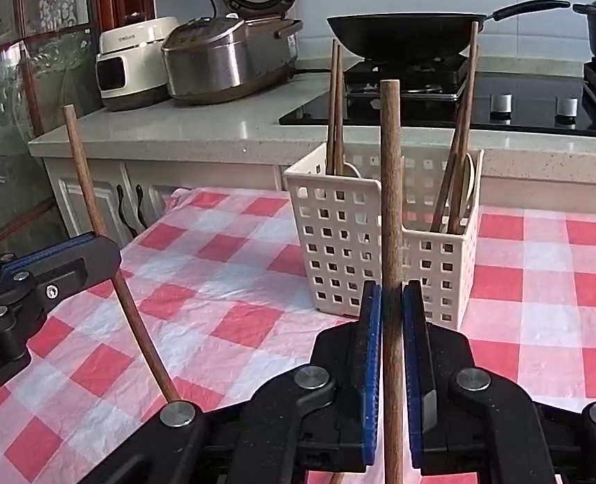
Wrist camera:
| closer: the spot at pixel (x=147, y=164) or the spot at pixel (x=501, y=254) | spot at pixel (x=501, y=254) |
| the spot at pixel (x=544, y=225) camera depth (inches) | 18.5 |
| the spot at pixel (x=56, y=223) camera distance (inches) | 48.7 |
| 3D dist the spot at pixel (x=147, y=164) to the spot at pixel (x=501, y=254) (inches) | 25.7 |
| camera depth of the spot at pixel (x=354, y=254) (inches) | 13.9 |
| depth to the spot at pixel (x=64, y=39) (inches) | 51.2 |
